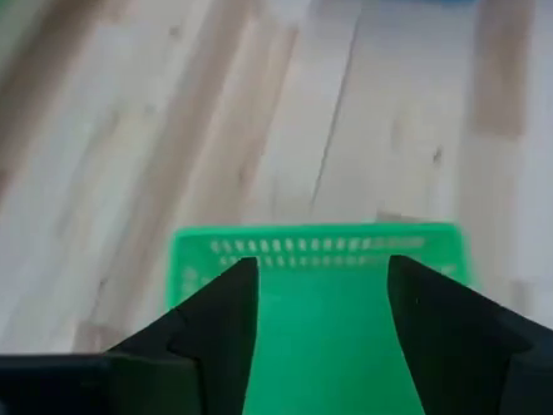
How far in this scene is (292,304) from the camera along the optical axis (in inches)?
9.73

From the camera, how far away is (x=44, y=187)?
299 mm

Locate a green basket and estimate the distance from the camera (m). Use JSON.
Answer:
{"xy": [317, 314], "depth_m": 0.244}

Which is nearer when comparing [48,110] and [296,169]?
[296,169]

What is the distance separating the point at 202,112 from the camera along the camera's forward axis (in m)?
0.309

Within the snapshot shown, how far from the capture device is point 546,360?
5.4 centimetres

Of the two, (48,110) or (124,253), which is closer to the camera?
(124,253)

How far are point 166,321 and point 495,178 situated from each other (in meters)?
0.265

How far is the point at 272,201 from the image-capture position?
280 millimetres

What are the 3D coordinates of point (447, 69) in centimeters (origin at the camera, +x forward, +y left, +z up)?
(30.4, -13.0, 10.5)

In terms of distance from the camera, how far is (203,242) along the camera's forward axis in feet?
0.703

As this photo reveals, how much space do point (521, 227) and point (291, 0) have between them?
25.1cm

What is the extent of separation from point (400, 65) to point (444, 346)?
10.90 inches

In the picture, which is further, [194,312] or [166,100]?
[166,100]

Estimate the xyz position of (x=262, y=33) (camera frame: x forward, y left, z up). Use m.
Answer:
(0.330, 0.011, 0.142)

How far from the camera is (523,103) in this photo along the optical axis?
0.289 metres

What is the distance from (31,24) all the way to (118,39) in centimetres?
6.3

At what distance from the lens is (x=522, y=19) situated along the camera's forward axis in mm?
313
